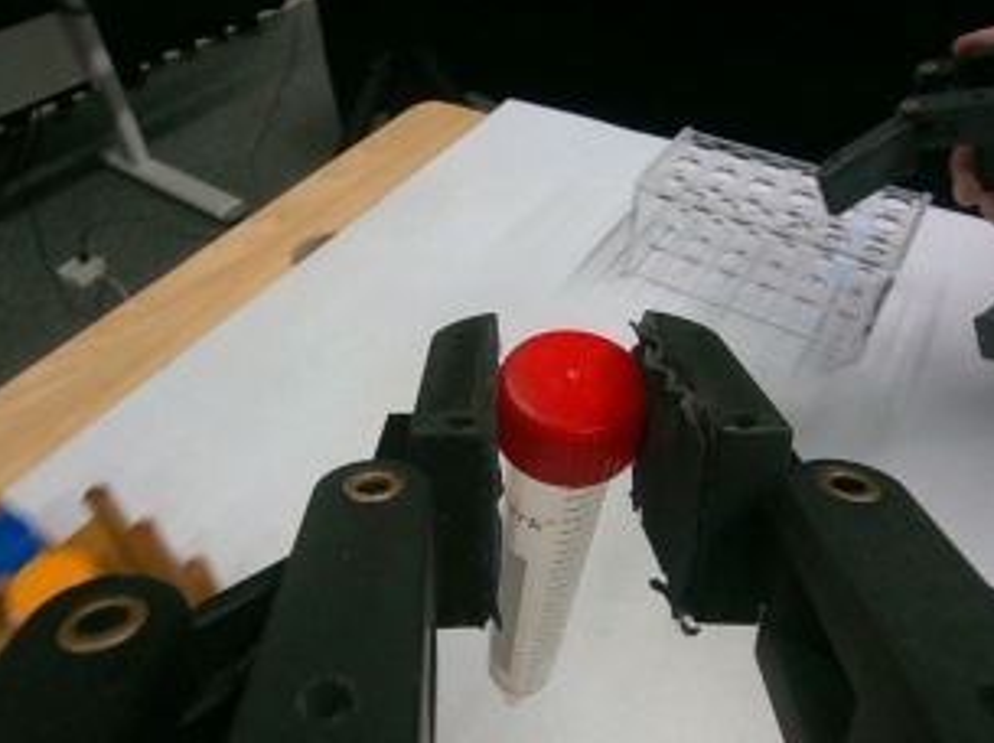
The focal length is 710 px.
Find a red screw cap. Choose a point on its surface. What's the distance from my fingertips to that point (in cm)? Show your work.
Where the fingertips would meet: at (562, 400), depth ≈ 11.4 cm
Red screw cap: at (571, 399), depth ≈ 9.4 cm
Forward = object depth − fingertip depth = 9.4 − 11.4 = -2.0 cm
Right of the fingertips ≈ 0.0 cm
Down from the fingertips ≈ -0.1 cm
Distance = √(forward² + right² + down²) = √((-2.0)² + 0.0² + (-0.1)²) = 2.0 cm
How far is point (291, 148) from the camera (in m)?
1.84
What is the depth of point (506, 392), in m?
0.09
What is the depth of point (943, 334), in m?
0.43
